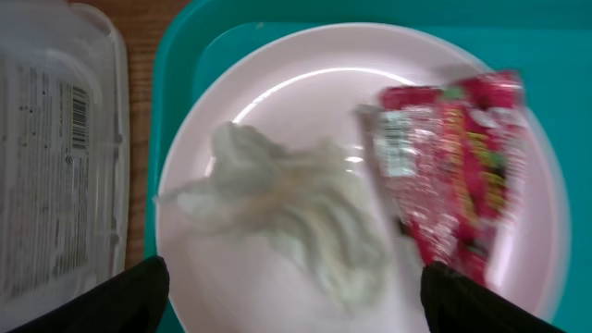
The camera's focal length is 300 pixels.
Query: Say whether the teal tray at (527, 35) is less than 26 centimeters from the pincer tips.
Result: Yes
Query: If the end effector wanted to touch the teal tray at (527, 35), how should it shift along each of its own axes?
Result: 12.9 centimeters right / 6.5 centimeters up / 11.0 centimeters forward
